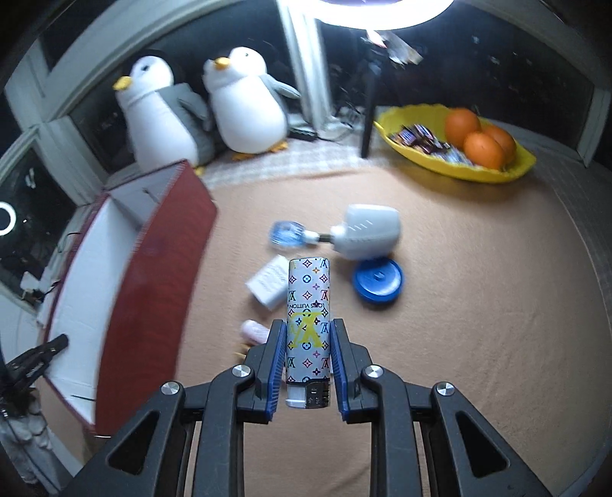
The actual distance between point (296,442) and point (298,148) is close to 43 cm.
From the viewpoint of this photo, point (395,169) is 32 cm away.
The camera depth at point (298,148) is 39 cm.
In this image, point (435,371) is behind point (336,326) by roughly 7 cm.
Of point (391,265) and point (296,442), the camera is closer to point (296,442).
